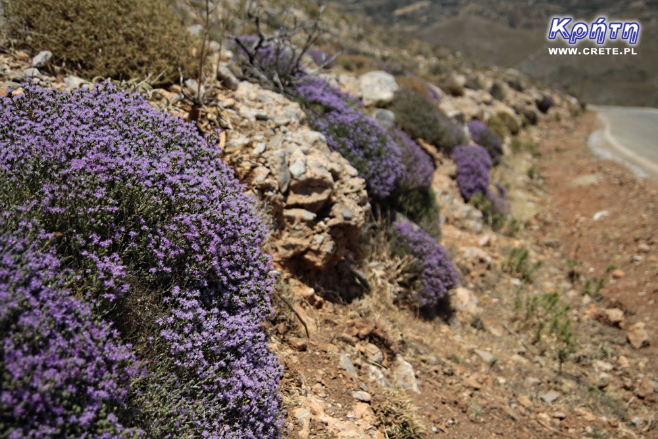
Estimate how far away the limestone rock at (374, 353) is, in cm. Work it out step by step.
Opposite edges: (373, 344), (373, 362)
True size: about 20.0 cm
Size in the image = 362 - 344 = 18 px
Focal length: about 400 px
Distance from the camera = focal length * true size / size in the image = 400 * 20.0 / 18 = 444.4 cm
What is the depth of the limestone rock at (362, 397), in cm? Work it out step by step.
Opposite edges: (351, 394), (371, 397)
True size: about 18.5 cm
Size in the image = sqrt((371 - 351)^2 + (397 - 394)^2) = 20 px
Distance from the camera = focal length * true size / size in the image = 400 * 18.5 / 20 = 370.0 cm
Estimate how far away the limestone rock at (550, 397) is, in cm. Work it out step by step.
Opposite edges: (543, 401), (557, 391)
True size: about 21.9 cm
Size in the image = sqrt((557 - 543)^2 + (401 - 391)^2) = 17 px
Distance from the camera = focal length * true size / size in the image = 400 * 21.9 / 17 = 515.3 cm
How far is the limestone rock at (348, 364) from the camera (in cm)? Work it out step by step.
Opposite edges: (341, 353), (353, 378)
True size: about 27.1 cm
Size in the image = sqrt((353 - 341)^2 + (378 - 353)^2) = 28 px
Distance from the camera = focal length * true size / size in the image = 400 * 27.1 / 28 = 387.1 cm
